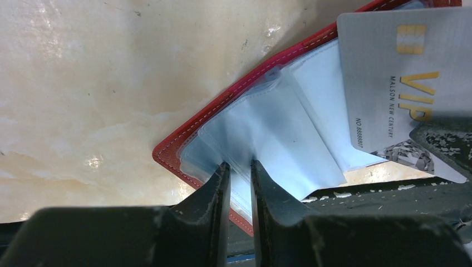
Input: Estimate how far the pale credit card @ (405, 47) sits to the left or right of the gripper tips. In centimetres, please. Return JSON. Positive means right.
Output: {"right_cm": 6.4}
